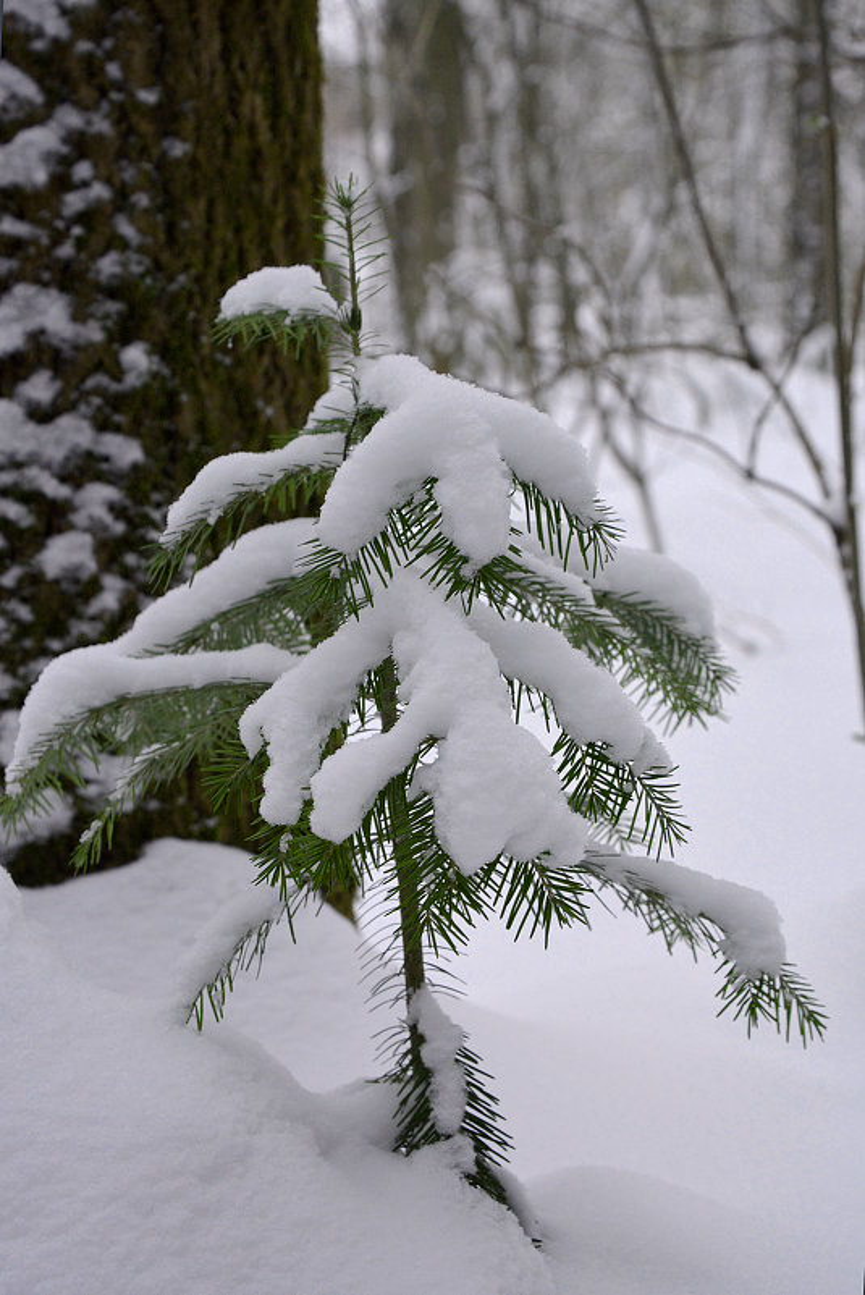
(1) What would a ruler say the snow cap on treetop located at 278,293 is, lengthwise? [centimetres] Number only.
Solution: 6.0
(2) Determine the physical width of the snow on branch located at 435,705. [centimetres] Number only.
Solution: 16.2
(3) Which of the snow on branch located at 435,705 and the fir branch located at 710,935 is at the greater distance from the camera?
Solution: fir branch
